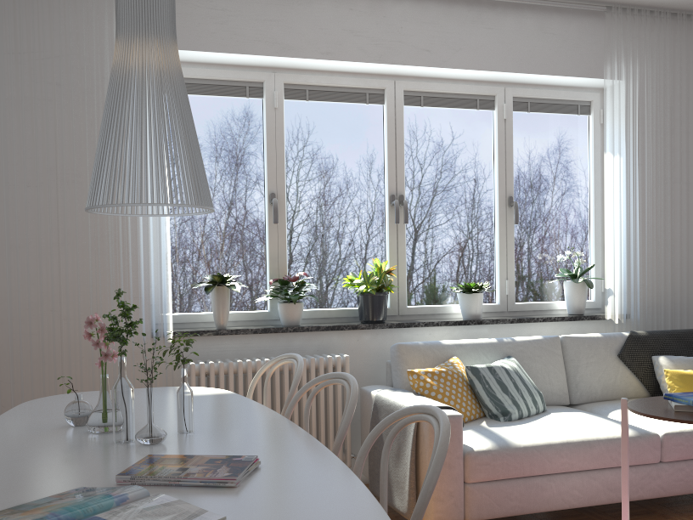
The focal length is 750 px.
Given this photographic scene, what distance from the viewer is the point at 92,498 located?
4.59 feet

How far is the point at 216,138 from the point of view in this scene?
440 centimetres

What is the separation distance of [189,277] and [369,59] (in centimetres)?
163

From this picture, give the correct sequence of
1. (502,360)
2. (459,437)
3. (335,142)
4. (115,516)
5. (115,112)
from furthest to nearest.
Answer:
(335,142) > (502,360) > (459,437) > (115,112) > (115,516)

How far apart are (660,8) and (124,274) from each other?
3.76 m

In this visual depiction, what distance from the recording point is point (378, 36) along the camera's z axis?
14.6 ft

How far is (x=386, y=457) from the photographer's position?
5.73 feet

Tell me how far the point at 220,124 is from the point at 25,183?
1.15 meters

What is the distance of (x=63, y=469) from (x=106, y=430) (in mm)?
395

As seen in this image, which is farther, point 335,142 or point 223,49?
point 335,142

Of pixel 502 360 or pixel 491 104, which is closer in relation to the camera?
pixel 502 360

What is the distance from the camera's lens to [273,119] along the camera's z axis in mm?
4466

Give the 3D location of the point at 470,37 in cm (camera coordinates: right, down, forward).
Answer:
(74, -134, 463)

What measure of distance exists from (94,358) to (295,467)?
95.5 inches

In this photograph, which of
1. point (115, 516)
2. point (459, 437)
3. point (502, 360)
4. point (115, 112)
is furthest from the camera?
point (502, 360)

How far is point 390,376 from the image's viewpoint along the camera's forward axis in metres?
4.19

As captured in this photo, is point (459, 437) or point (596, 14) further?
point (596, 14)

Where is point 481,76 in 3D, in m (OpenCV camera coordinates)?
(0.85, -1.14, 4.79)

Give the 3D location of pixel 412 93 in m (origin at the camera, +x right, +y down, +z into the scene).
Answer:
(0.41, -1.03, 4.76)

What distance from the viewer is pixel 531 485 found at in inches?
134

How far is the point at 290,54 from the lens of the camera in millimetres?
4287

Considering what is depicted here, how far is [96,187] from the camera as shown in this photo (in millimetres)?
1651

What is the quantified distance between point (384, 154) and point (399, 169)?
0.44 ft
